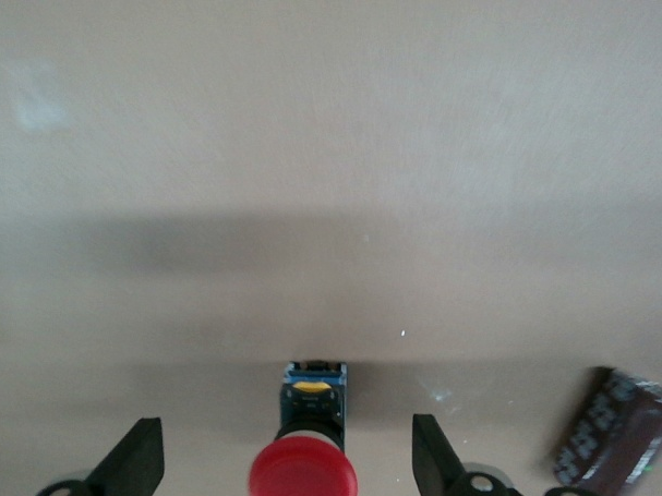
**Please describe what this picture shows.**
A red mushroom-shaped push button with a dark and blue body lies between two black gripper fingers on a pale, smooth surface, with a dark brownish-red object bearing pale printing at the lower right.

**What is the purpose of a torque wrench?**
A torque wrench is used to tighten fasteners to a specified torque.

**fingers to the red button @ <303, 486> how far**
26 mm

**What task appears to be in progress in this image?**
The gripper appears to be positioned to pick up a push-button component.

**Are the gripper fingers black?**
Yes, they are black.

